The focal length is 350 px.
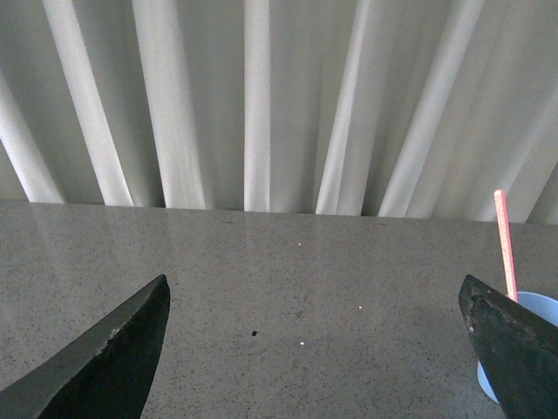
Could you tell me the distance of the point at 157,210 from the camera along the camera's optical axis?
652 millimetres

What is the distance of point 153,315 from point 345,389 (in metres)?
0.333

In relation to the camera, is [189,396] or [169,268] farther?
[169,268]

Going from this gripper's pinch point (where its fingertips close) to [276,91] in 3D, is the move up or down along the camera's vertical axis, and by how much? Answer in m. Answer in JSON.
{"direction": "up", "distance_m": 0.206}

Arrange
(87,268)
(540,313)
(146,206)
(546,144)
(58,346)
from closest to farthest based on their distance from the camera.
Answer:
(540,313), (58,346), (87,268), (546,144), (146,206)

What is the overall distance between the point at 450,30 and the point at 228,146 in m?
0.377

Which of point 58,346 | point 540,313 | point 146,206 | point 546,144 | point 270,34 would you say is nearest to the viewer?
point 540,313

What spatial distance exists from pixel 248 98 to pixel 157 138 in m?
0.175

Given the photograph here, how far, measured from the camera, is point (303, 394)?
0.356 metres

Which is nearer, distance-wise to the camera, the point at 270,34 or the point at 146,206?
the point at 270,34

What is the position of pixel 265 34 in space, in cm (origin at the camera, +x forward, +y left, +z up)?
(46.6, 1.8, 24.2)

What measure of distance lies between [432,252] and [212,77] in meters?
0.450

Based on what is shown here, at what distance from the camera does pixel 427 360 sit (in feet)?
1.291

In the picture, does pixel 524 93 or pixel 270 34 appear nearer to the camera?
pixel 270 34

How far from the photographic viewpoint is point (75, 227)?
0.601 m

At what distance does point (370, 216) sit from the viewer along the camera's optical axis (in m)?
0.677

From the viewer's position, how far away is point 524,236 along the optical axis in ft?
2.003

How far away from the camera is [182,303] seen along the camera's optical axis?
45.7 centimetres

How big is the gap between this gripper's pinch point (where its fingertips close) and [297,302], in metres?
0.375

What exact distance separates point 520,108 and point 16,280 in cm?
79.7

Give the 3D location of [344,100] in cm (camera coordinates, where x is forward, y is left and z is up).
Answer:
(51.8, -9.9, 16.9)

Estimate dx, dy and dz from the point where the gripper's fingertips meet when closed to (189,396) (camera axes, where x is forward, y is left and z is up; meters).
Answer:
(0.249, 0.099, -0.163)

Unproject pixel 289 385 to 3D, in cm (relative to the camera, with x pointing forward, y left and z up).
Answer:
(36.4, -1.2, -17.9)

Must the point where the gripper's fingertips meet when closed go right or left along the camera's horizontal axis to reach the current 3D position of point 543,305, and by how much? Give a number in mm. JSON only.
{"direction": "right", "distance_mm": 247}

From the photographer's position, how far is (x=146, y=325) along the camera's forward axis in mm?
83

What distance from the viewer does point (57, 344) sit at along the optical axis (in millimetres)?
399

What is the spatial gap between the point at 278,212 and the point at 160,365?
1.142 feet
